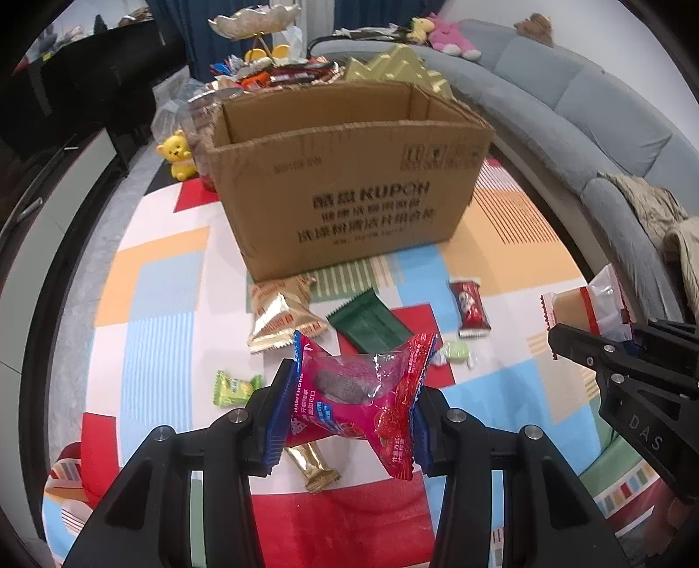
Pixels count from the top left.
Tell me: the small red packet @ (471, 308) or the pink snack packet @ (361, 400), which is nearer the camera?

the pink snack packet

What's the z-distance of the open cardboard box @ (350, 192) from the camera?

198 millimetres

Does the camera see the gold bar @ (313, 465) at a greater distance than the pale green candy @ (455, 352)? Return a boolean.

false

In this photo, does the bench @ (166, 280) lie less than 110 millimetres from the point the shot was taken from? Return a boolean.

false

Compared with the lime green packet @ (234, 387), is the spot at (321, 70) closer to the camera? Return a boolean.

false

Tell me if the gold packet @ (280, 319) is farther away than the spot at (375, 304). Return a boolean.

false

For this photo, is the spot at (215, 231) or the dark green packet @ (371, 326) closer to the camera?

the dark green packet @ (371, 326)

